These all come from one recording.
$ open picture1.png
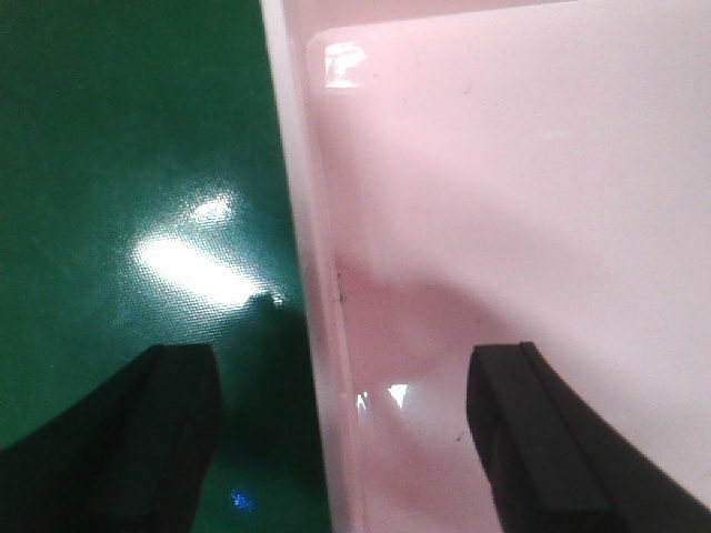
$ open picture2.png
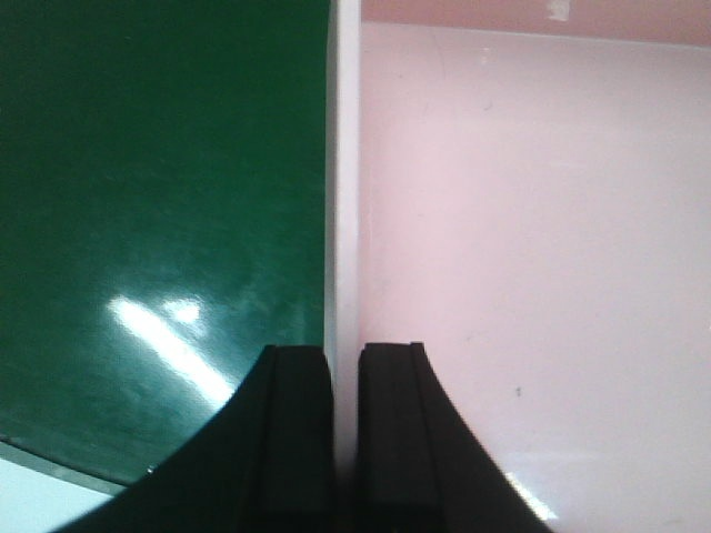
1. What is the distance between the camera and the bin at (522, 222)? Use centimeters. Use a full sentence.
The distance from the camera to the bin at (522, 222) comes out to 20.2cm.
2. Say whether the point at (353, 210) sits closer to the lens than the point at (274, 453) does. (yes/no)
no
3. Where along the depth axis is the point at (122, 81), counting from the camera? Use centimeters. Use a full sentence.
The point at (122, 81) sits 36.3cm from the camera.
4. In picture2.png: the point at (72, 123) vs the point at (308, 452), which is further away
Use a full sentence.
Comparing the point at (308, 452) and the point at (72, 123), the more distant object is the point at (72, 123).
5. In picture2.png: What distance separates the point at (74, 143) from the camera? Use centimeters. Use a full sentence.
The z-distance from the camera to the point at (74, 143) is 34.7cm.
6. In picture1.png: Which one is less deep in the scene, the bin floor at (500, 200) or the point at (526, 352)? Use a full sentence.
The nearer to the camera, of the bin floor at (500, 200) and the point at (526, 352), is the point at (526, 352).
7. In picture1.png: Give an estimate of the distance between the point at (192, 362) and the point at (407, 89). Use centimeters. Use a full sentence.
The distance separating the point at (192, 362) and the point at (407, 89) is roughly 13.7cm.
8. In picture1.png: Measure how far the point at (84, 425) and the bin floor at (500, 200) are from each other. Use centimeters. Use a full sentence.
The distance of the point at (84, 425) from the bin floor at (500, 200) is about 16.0cm.
